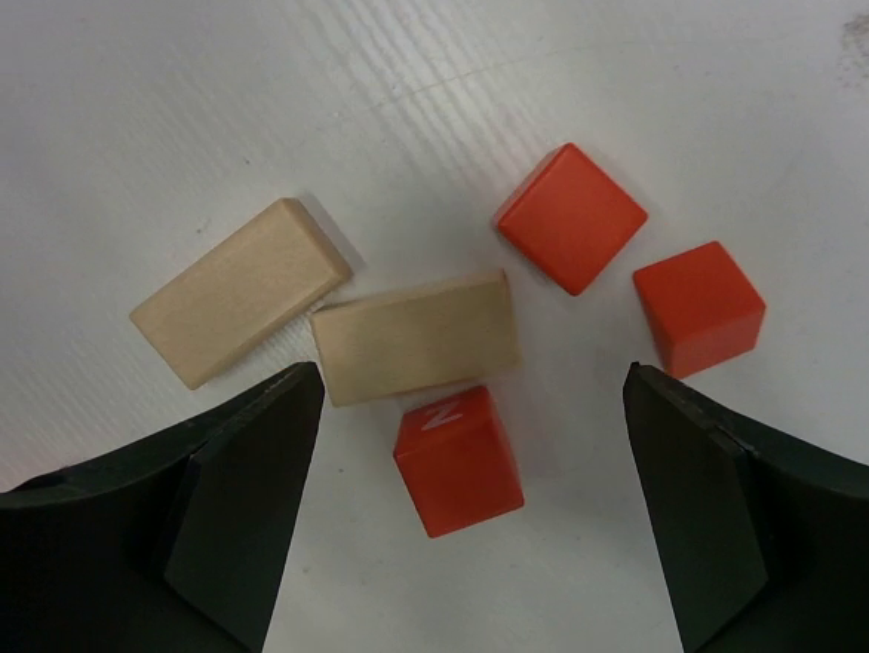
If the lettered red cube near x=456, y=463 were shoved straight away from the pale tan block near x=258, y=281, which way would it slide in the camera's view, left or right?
Right
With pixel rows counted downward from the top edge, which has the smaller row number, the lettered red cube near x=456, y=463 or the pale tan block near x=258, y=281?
The pale tan block
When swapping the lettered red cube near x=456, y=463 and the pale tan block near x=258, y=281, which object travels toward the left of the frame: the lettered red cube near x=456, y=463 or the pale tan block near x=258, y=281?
The lettered red cube
